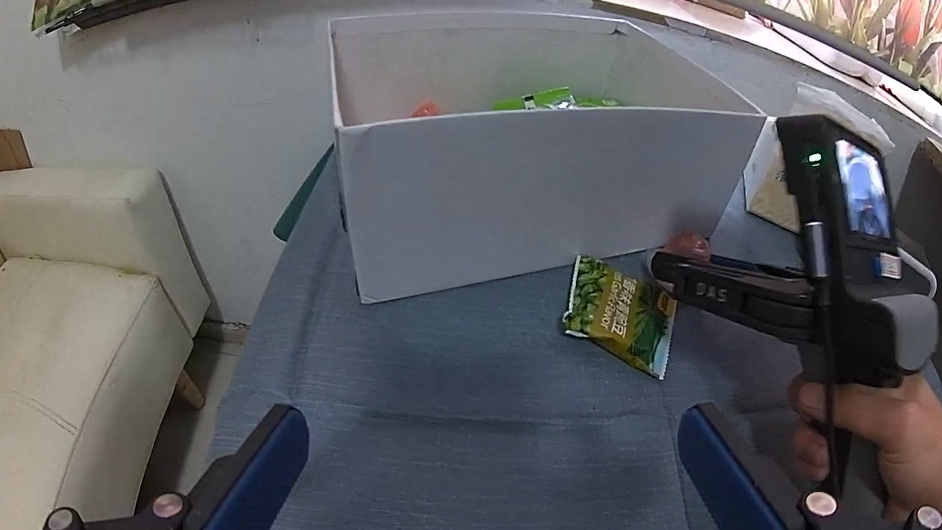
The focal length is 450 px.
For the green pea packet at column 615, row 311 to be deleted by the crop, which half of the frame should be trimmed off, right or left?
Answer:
right
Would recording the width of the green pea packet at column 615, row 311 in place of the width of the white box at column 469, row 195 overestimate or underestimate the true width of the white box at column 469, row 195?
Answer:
underestimate
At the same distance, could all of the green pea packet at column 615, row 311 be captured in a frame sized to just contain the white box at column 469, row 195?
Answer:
yes
